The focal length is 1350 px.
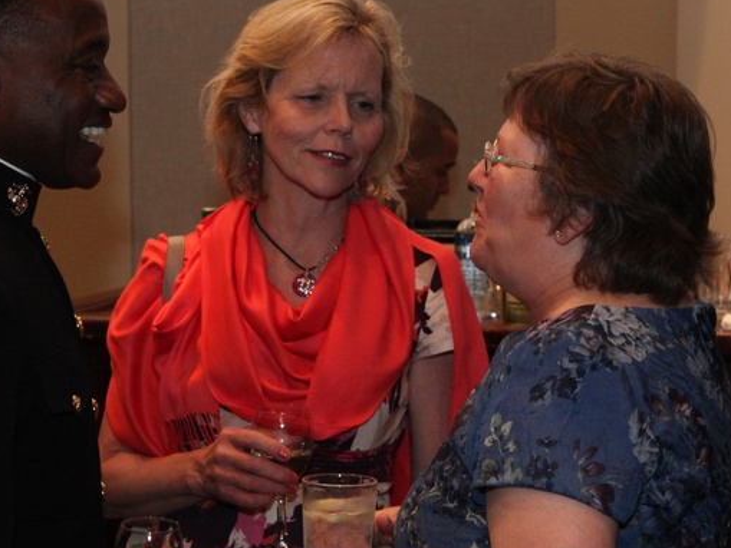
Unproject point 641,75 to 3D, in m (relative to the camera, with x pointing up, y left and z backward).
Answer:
(0.25, -0.35, -1.72)

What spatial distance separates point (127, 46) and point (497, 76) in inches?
63.5

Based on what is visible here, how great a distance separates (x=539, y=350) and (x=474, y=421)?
116mm

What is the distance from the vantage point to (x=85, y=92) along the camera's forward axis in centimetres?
165

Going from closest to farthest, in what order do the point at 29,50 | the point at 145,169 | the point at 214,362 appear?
the point at 29,50 → the point at 214,362 → the point at 145,169

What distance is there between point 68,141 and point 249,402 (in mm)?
836

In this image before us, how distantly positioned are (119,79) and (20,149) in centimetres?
407

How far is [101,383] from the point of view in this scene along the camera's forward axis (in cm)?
325

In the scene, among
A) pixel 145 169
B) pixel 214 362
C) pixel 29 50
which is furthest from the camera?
pixel 145 169

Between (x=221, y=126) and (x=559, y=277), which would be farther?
(x=221, y=126)

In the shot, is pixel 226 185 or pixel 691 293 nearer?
pixel 691 293

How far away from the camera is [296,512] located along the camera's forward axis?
7.58 ft

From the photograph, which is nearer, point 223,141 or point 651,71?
point 651,71

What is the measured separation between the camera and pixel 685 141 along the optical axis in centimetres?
170

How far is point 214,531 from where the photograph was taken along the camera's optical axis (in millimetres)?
2367

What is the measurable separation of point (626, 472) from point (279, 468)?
77 centimetres

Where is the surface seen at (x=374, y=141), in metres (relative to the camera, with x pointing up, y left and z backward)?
(0.24, -0.02, -2.49)

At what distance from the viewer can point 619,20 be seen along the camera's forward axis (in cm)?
616

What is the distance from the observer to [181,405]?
95.5 inches

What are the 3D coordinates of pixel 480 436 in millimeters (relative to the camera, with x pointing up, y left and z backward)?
(-190, -134, -1576)

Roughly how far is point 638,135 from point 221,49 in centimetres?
415

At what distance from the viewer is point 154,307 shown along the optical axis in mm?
2508

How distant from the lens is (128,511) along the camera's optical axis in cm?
239
